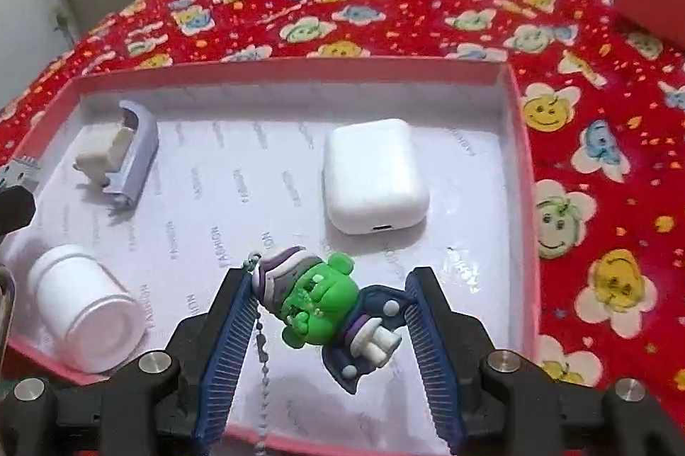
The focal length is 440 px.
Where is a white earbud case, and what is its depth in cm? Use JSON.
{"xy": [375, 178], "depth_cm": 17.9}
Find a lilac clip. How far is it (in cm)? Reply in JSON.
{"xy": [134, 153], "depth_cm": 22.1}
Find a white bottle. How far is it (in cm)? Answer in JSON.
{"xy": [88, 316], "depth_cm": 13.6}
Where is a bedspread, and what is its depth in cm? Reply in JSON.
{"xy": [616, 188], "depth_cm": 17.4}
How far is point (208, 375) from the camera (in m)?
0.073
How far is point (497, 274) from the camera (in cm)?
16.2
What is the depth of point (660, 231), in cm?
15.6
